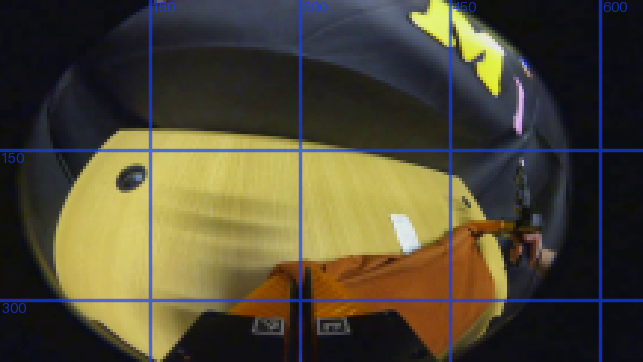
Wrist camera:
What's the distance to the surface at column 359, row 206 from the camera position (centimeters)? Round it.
About 26 centimeters

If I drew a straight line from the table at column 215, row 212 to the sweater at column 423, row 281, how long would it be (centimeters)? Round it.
About 29 centimeters

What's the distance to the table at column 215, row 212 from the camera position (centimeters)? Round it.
About 17 centimeters

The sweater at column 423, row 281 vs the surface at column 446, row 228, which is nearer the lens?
The sweater at column 423, row 281

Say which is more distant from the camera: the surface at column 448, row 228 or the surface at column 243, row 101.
The surface at column 448, row 228

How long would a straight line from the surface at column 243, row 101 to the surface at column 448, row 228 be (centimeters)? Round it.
About 46 centimeters

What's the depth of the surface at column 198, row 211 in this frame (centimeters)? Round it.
About 17 centimeters

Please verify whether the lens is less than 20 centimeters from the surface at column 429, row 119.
No

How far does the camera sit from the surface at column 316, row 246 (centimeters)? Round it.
About 19 centimeters

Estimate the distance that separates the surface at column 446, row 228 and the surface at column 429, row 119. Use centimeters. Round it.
About 25 centimeters

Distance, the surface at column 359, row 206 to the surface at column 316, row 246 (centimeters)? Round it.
About 10 centimeters

